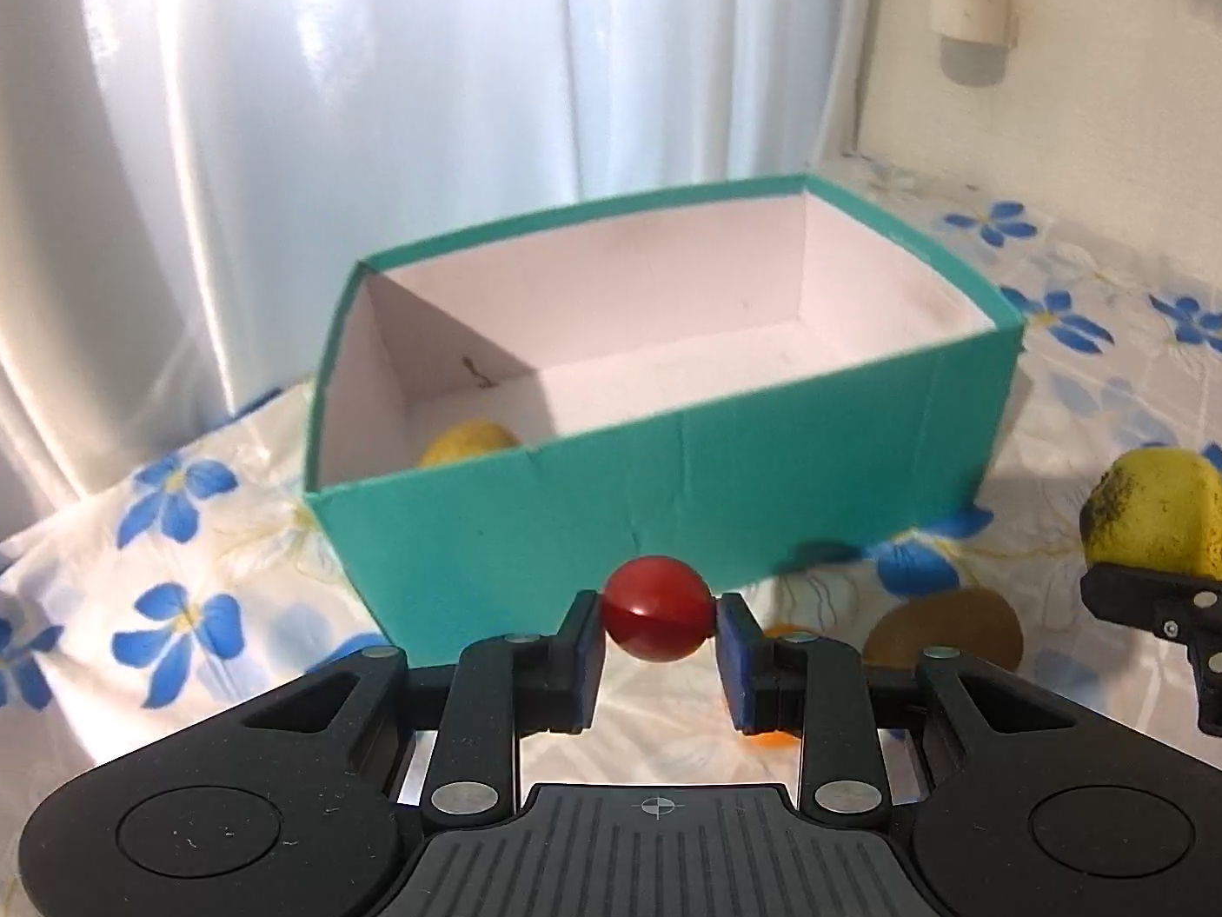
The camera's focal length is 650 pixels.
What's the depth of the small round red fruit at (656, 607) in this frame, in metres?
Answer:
Roughly 0.131 metres
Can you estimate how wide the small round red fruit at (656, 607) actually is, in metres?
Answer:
Roughly 0.024 metres
